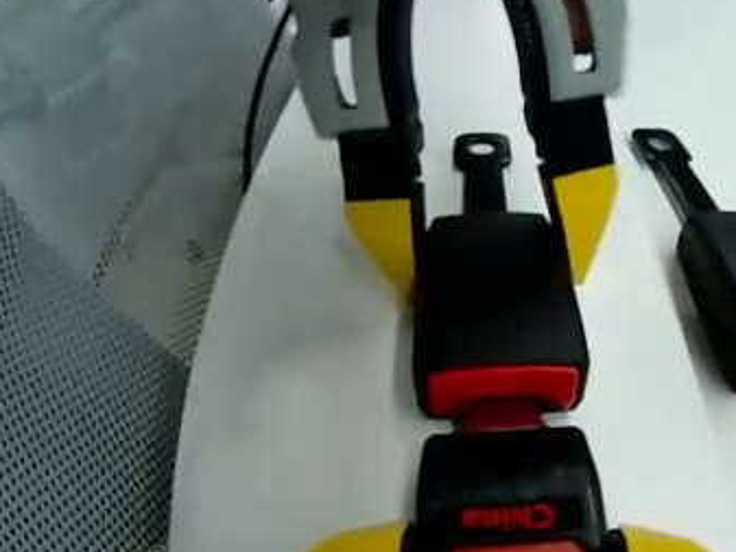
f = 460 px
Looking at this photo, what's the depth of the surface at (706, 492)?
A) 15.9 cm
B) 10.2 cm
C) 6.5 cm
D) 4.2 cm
B
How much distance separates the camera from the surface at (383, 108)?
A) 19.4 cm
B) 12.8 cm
B
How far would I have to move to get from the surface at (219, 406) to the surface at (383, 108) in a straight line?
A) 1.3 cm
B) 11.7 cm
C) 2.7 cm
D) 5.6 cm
B
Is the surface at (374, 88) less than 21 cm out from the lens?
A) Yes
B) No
A
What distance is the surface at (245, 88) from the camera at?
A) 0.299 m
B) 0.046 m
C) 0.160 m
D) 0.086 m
A
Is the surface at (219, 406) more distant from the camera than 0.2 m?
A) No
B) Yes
A
